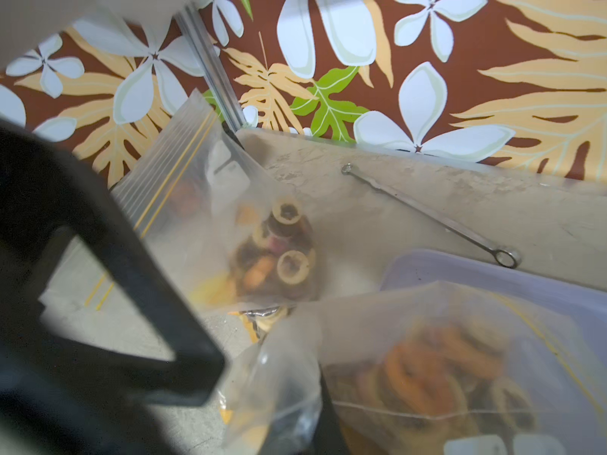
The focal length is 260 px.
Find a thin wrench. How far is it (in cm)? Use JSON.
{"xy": [506, 254], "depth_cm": 22.6}
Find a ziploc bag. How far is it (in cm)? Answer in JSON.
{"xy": [200, 179], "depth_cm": 21.4}
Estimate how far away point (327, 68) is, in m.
0.413
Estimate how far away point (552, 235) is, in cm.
23.5
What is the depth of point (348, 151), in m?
0.427
